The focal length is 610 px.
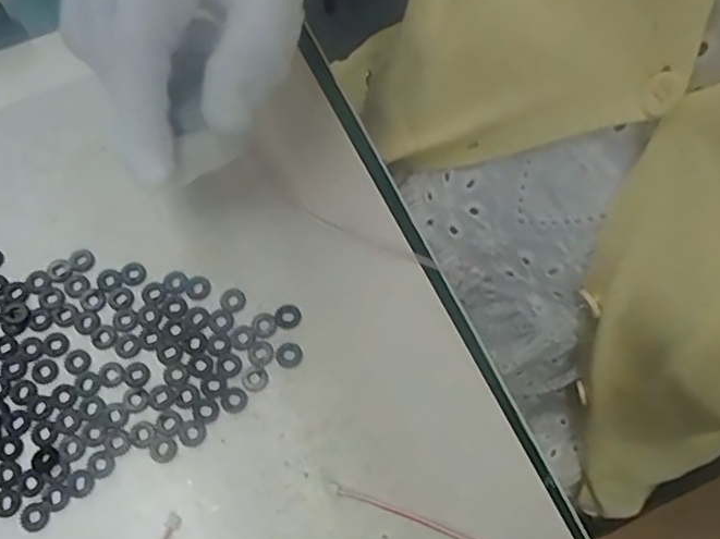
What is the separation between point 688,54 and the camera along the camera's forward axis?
0.696 feet

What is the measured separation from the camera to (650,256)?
0.23m

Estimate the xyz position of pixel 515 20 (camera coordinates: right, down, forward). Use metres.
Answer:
(0.052, -0.083, 0.233)

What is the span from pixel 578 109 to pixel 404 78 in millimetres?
92

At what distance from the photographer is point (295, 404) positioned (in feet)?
0.78

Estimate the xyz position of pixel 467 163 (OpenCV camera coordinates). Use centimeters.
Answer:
(4.5, -4.4, 28.4)

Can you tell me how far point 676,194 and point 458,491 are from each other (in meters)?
0.13

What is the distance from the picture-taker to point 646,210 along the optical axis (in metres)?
0.23

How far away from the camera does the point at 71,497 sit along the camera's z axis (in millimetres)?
213

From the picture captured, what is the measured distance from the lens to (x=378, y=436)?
232 millimetres

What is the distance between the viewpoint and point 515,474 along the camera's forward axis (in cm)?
22.9

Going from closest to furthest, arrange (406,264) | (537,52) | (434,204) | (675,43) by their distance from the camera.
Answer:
(675,43) → (537,52) → (406,264) → (434,204)

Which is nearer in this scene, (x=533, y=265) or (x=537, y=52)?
(x=537, y=52)

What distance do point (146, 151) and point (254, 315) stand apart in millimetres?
76

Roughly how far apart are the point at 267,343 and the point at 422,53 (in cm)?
14.0

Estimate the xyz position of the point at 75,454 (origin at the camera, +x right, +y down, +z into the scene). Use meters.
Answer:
(-0.111, 0.072, 0.220)

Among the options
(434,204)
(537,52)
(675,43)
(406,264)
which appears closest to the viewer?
(675,43)

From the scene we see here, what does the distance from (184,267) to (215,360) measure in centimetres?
4.4

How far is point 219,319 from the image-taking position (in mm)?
251

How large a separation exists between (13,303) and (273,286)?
110 millimetres

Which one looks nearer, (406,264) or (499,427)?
(499,427)

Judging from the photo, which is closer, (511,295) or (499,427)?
(499,427)

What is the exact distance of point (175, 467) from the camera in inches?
8.77
